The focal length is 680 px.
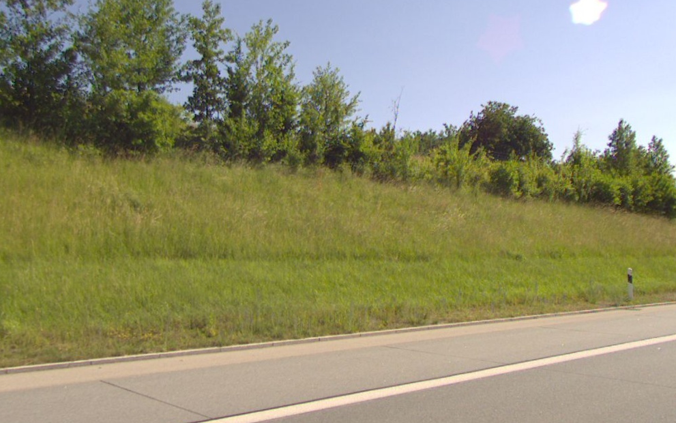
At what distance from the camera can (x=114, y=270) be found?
1265cm

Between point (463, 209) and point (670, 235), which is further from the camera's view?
point (670, 235)

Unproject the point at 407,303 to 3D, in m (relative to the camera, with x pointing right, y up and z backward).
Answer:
(1.63, -2.10, -16.14)

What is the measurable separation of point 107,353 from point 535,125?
222 feet

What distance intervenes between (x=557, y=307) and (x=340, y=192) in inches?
323

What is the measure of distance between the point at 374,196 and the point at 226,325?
1338 cm

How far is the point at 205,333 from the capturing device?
11745 millimetres

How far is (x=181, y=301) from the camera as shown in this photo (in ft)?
41.1

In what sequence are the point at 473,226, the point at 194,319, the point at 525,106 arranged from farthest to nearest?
the point at 525,106 → the point at 473,226 → the point at 194,319

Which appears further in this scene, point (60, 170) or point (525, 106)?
point (525, 106)

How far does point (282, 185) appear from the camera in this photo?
22.0m

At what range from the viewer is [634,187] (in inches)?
1663

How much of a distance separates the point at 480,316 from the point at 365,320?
3.72 meters

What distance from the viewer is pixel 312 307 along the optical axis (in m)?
14.1

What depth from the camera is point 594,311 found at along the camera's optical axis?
19.6 metres

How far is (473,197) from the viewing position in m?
31.2

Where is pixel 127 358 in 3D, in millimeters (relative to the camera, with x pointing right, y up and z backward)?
(-3098, -2087, -9674)

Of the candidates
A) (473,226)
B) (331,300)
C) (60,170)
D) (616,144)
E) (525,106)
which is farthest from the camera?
(525,106)

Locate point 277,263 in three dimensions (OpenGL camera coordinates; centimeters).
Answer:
(-147, -122, -1625)

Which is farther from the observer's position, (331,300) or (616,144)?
(616,144)

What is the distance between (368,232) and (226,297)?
7509 millimetres

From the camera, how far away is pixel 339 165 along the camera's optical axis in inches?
1101

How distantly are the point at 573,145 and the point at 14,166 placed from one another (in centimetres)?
3486
